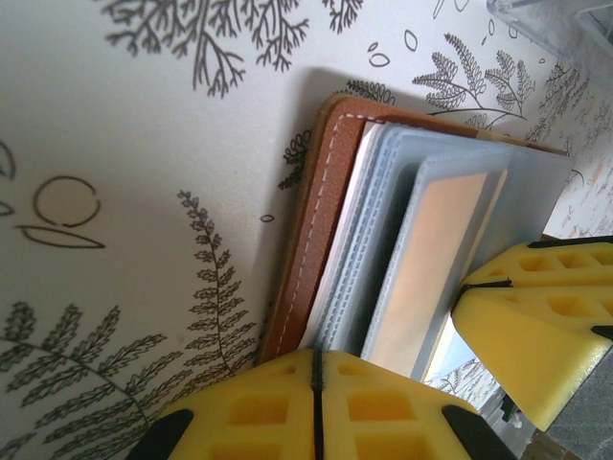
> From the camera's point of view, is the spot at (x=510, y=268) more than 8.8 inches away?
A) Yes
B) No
B
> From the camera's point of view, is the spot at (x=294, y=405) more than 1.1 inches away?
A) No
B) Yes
B
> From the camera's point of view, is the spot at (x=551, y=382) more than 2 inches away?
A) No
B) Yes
B
